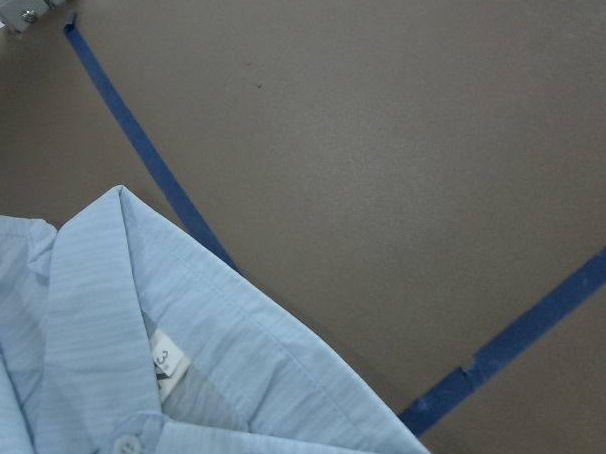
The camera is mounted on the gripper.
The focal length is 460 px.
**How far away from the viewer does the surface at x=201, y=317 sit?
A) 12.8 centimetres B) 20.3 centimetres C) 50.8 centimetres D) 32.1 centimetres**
B) 20.3 centimetres

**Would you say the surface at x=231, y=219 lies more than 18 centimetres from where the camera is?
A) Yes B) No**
A) Yes

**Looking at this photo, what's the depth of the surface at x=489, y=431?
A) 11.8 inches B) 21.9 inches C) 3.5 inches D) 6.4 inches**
D) 6.4 inches

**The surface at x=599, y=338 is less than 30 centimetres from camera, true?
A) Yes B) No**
A) Yes

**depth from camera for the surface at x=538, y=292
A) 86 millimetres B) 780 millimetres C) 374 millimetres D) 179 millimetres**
D) 179 millimetres

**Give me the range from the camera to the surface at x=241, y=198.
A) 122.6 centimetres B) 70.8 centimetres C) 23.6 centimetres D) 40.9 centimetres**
C) 23.6 centimetres

